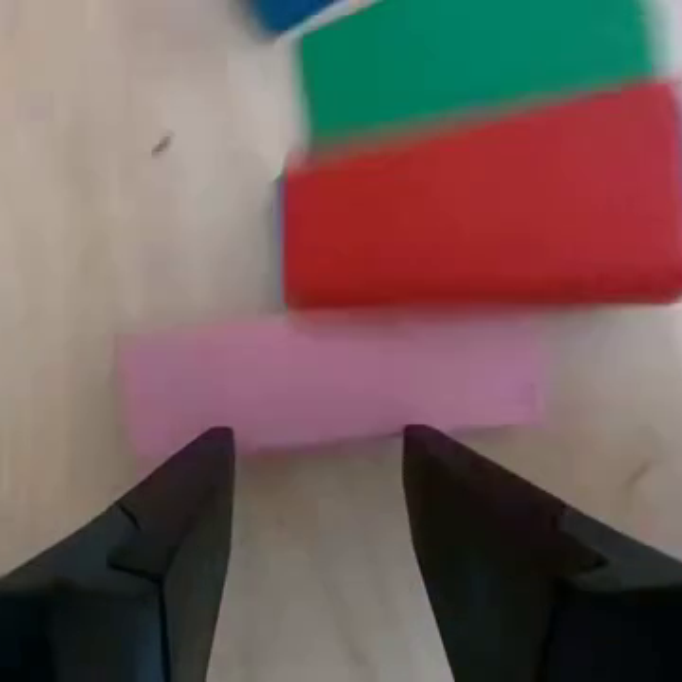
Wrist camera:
(1) Determine if the red block at 520,207 sits right or left of the pink bar in the picture.
Solution: Right
(2) Tell me if the fingertips are on the left or right side of the green block at 423,59 as seen in the image.
Solution: Left
(3) Relative to the photo, should the green block at 423,59 be pushed down or up so it arrives at the red block at 520,207?
Solution: Down
(4) To land on the green block at 423,59, should the pink bar move up or down on screen?
Solution: Up
